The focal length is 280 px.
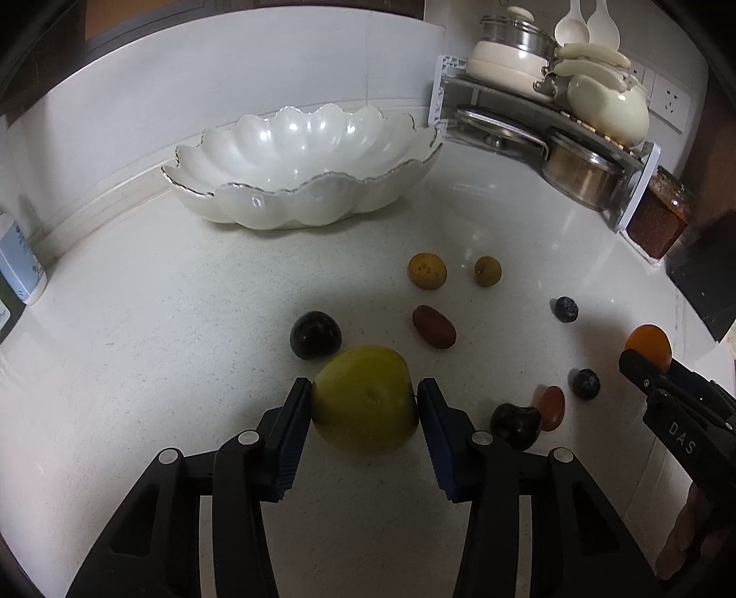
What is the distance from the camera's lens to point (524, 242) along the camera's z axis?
0.814 ft

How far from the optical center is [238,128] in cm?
29.2

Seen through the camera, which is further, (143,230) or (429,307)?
(143,230)

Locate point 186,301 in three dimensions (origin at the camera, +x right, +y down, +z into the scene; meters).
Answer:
(-0.137, -0.008, 0.186)

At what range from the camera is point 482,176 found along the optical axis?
344 mm

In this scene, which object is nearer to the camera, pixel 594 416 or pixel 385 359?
pixel 385 359

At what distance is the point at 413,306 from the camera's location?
0.626ft

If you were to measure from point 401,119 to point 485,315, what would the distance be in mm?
265

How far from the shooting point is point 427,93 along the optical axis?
451 millimetres

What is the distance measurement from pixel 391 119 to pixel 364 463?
1.204 ft

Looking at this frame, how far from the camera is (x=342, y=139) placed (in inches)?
13.04

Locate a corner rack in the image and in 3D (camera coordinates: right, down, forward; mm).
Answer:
(543, 119), at (395, -427, 425)

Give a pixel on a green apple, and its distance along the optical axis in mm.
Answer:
(365, 400), 95 mm

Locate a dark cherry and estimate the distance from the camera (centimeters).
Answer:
[515, 425], 11.8 centimeters

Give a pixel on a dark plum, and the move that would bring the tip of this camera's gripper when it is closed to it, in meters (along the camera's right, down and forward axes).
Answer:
(315, 334), offset (-0.027, -0.023, 0.020)

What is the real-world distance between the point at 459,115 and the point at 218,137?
0.387 meters

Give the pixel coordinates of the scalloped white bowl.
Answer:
(299,184)

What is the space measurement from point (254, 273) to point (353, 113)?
28.0 cm

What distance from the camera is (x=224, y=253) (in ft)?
0.722

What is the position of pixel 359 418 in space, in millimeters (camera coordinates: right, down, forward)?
(-2, 37, 93)

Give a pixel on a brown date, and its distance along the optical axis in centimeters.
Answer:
[433,326], 16.6 centimeters

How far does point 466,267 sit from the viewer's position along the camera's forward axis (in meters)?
0.217

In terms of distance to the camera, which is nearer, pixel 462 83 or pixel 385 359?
pixel 385 359
